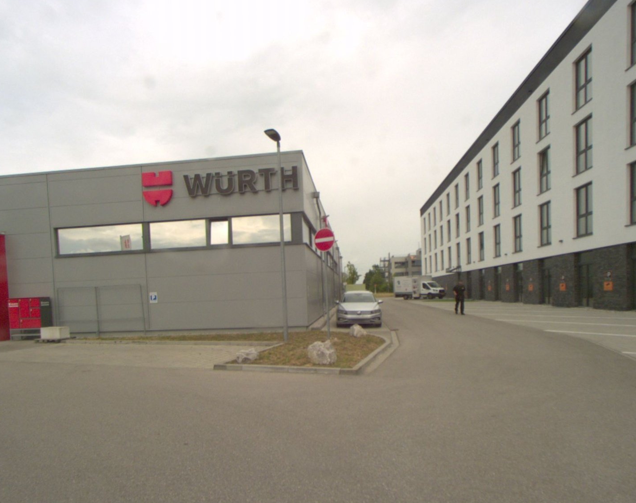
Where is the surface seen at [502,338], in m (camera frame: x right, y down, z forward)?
(5.59, 2.67, 12.18)

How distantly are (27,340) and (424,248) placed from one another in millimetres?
58847

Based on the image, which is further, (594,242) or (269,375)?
(594,242)

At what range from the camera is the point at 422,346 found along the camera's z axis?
11.2 meters

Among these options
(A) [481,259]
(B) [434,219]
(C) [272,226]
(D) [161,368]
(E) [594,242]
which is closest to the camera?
(D) [161,368]

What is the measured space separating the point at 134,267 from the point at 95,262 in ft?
5.32

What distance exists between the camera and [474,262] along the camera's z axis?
129ft

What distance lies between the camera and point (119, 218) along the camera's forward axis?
15813 mm

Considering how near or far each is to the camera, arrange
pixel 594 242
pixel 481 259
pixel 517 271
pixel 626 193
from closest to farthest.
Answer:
pixel 626 193 → pixel 594 242 → pixel 517 271 → pixel 481 259

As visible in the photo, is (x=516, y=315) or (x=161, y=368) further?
(x=516, y=315)

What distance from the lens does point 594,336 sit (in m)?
11.7

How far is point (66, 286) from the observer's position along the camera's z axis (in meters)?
15.8

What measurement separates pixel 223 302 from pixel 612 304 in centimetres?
1697

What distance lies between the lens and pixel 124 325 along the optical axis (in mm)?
15464

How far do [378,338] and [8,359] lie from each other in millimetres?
11752

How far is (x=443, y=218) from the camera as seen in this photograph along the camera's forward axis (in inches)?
2082

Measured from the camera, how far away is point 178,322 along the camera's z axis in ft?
50.2

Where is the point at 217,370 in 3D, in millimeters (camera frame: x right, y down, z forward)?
(-2219, 2595, 8518)

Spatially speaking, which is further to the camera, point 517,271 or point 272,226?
point 517,271

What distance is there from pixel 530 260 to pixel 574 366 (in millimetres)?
21266

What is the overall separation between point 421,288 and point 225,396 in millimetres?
44747

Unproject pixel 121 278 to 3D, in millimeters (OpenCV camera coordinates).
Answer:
(-7745, 1064, 15642)

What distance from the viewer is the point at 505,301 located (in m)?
31.3
